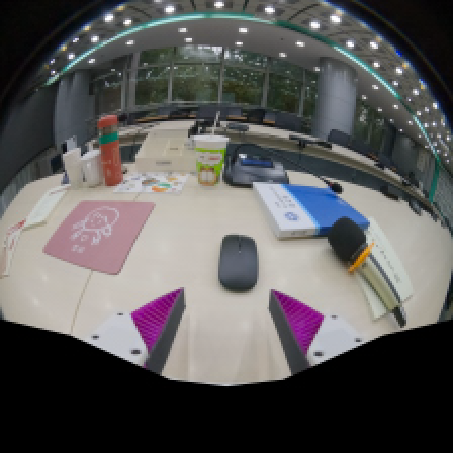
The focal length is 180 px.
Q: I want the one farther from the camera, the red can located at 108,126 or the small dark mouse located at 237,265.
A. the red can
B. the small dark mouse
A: A.
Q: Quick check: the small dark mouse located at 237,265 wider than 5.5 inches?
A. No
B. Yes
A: A.
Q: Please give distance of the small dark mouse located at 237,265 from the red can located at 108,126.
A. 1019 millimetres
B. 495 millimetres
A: B.
